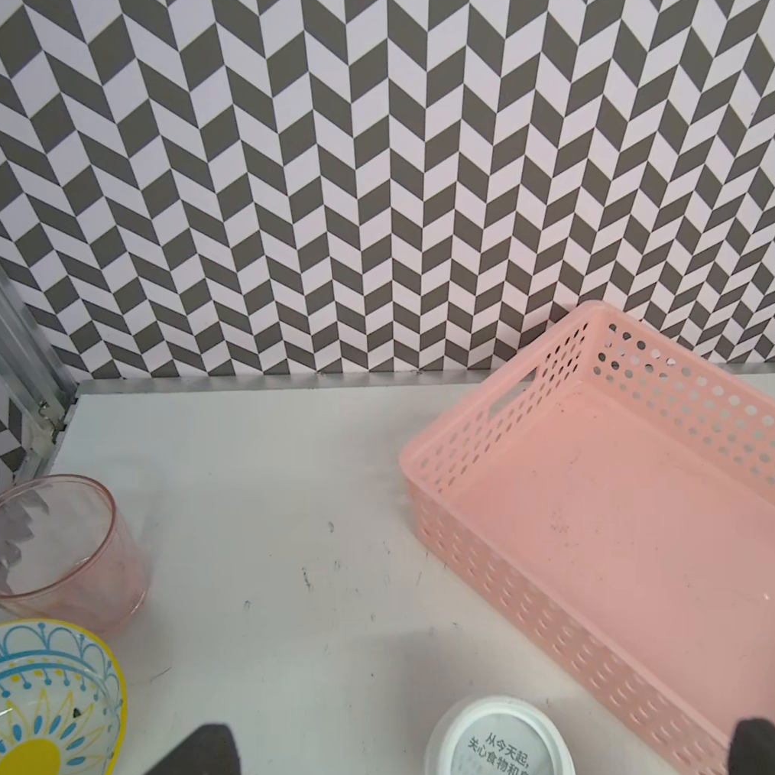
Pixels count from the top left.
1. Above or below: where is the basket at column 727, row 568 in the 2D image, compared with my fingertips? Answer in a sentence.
The basket at column 727, row 568 appears above the fingertips in the 2D image.
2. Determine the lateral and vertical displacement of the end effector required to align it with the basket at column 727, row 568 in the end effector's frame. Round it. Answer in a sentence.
To center the basket at column 727, row 568 on the tool axis, the gripper moves 22 cm right and 18 cm down.
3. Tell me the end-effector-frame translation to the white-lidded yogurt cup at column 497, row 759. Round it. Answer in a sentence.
I can touch the white-lidded yogurt cup at column 497, row 759 with my fingertips by moving 2 cm right, 15 cm down and 9 cm forward.
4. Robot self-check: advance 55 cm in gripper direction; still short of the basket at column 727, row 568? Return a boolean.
False
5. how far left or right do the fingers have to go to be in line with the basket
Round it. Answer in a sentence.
Laterally, the basket lies away from the gripper tips by 22 cm right.
